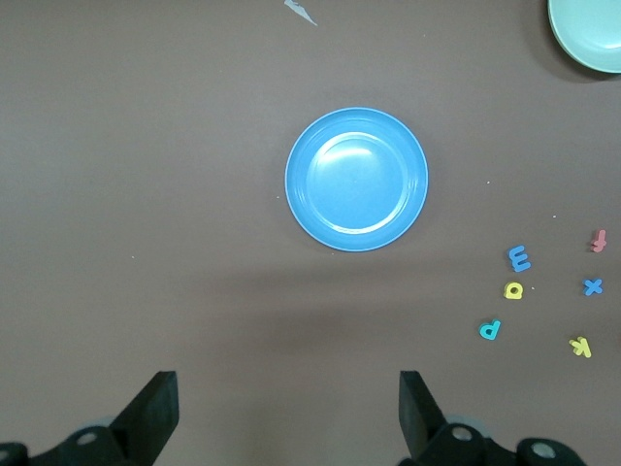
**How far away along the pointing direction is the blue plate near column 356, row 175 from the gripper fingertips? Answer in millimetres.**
383

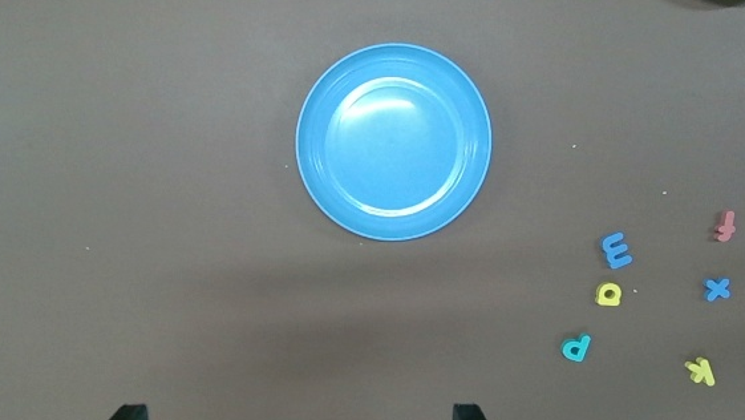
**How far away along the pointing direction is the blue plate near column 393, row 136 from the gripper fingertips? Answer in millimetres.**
383

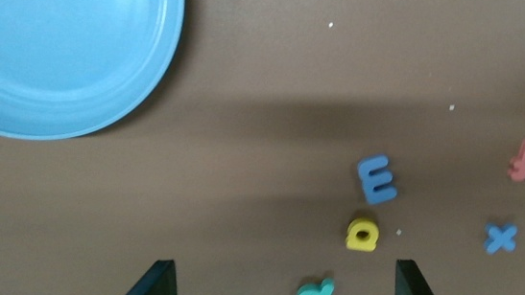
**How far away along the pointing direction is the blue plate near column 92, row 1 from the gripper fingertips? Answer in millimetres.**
93

